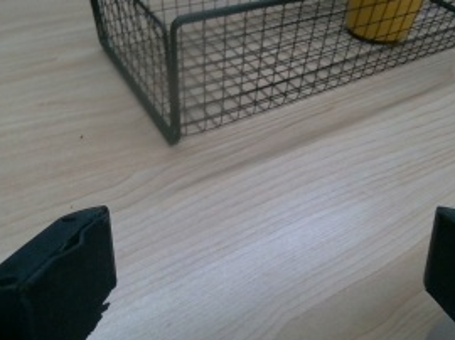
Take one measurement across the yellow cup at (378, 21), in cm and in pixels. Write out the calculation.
True size ≈ 6.0 cm
Opposite edges: (344, 21), (413, 21)
Size in pixels = 413 - 344 = 69 px
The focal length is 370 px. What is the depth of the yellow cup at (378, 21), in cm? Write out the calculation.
Distance = focal length × true size / size in pixels = 370 × 6.0 / 69 = 32.2 cm
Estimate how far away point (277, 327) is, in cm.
16.8
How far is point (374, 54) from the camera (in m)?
0.326
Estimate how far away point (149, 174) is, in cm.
22.2
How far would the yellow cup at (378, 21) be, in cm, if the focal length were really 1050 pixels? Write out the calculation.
Distance = focal length × true size / size in pixels = 1050 × 6.0 / 69 = 91.3 cm
